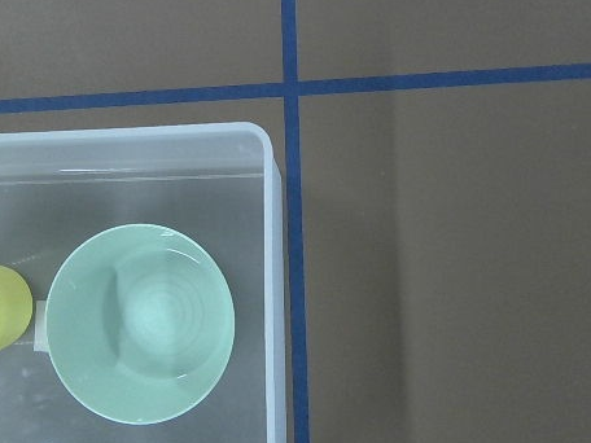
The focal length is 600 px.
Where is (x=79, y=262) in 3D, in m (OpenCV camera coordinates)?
(-0.138, 0.026, 0.382)

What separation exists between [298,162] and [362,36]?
9.6cm

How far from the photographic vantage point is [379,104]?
1.319ft

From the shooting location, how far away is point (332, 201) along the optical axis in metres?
0.41

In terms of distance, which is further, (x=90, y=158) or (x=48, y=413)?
(x=48, y=413)

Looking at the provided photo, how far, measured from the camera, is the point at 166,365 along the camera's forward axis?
1.354 feet

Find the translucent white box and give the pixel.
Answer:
(276, 267)

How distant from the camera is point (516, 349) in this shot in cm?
38.9

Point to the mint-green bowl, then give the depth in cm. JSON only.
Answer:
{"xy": [138, 327], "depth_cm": 41.6}

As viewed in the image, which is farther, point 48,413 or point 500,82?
point 48,413

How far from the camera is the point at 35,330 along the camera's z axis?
42.6 centimetres

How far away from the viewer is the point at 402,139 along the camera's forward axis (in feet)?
1.31

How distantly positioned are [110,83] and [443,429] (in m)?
0.33

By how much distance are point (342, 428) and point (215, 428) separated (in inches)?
3.34

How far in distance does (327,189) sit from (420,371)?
0.434 ft

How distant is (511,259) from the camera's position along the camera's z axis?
1.280 ft

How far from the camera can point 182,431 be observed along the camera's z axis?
1.353 ft

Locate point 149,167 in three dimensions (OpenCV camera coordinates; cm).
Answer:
(-10.0, -3.7, 40.8)
